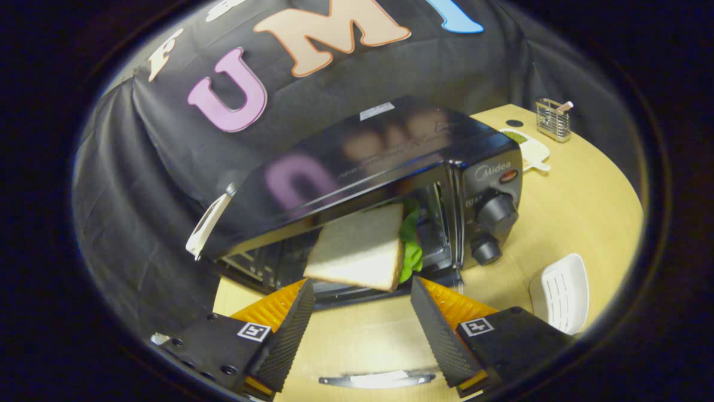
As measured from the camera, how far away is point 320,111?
0.512m

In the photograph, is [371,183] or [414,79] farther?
[414,79]

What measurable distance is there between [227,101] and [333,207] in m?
0.642

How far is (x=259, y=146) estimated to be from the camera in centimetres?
58.3

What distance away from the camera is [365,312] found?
9.05 inches

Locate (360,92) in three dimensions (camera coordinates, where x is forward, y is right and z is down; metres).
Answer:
(0.472, 0.007, -0.348)

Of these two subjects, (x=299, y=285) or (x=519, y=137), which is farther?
(x=519, y=137)

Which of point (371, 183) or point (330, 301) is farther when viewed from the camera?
point (330, 301)

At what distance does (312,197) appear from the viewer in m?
0.130

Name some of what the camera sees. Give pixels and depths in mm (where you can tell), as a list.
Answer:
- white board (532, 152)
- black toaster oven (394, 160): 118 mm
- wooden table (574, 220)
- small wire holder (553, 120)
- white ribbed dish (559, 292)

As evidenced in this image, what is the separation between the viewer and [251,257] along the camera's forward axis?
224 millimetres

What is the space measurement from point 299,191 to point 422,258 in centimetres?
17.6

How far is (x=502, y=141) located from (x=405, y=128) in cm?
8.5

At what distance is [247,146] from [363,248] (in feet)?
1.997

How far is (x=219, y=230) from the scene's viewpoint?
0.180 metres

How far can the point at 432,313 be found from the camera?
0.084 meters

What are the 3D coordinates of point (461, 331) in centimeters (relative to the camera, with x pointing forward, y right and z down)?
(5.7, 4.5, 6.5)

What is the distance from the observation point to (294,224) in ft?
0.398
